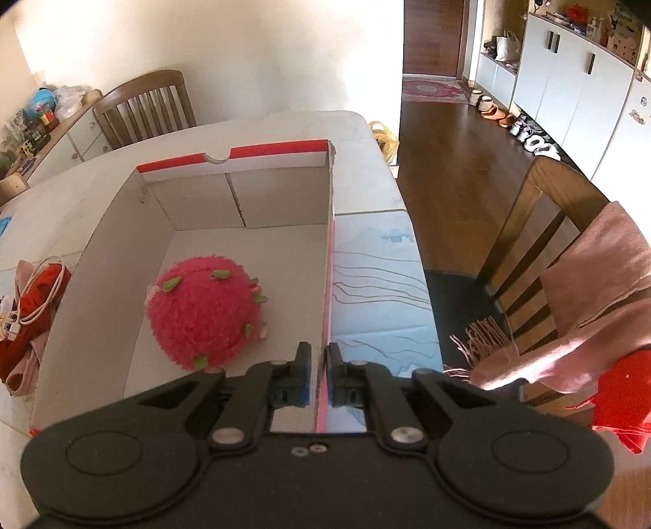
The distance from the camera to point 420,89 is 206 cm.
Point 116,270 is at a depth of 24 cm.
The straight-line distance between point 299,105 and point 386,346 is 115 cm.
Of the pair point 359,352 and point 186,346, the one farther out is point 359,352.
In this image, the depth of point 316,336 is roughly 26 cm.
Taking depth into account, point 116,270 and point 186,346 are 12 cm apart.
